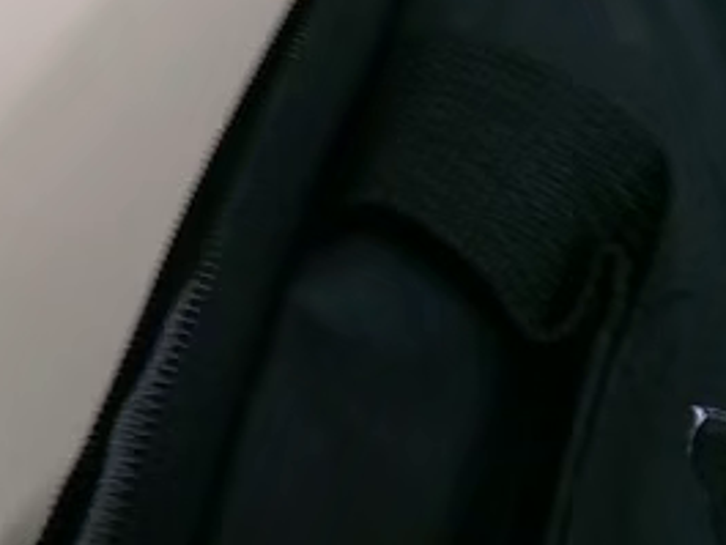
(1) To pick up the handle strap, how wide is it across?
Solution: ~4.5 centimetres
